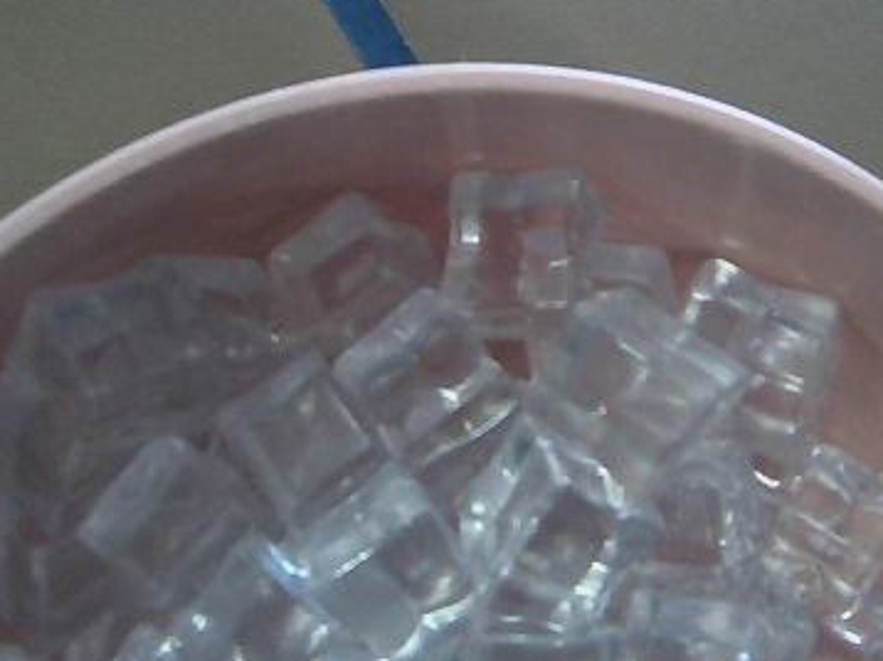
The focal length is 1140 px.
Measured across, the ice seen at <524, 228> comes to 2.2 cm.
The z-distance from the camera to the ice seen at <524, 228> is 18.7 cm.
